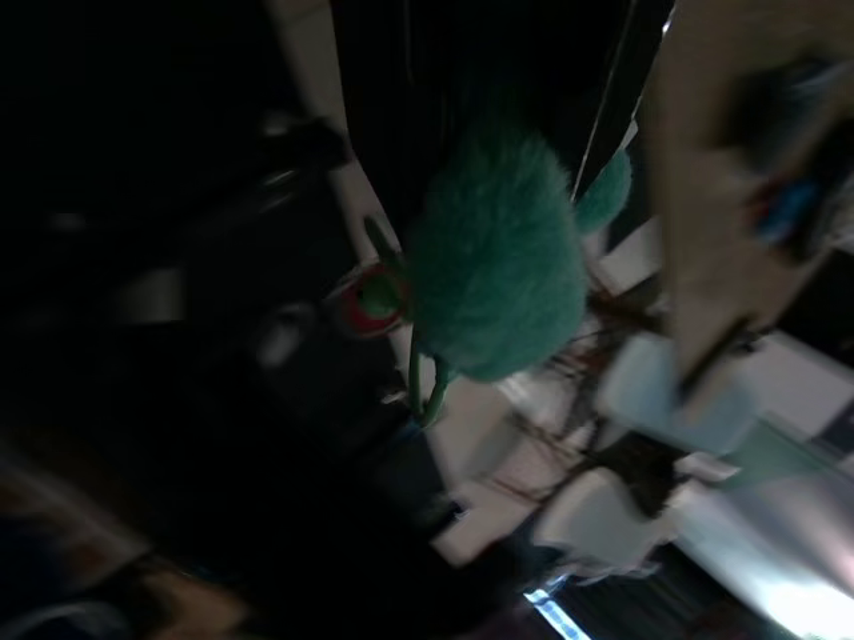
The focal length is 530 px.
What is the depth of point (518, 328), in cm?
7.6
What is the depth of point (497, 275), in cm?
7.2
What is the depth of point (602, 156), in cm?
6.8
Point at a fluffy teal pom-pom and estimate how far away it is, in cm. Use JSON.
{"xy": [494, 256], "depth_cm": 7.1}
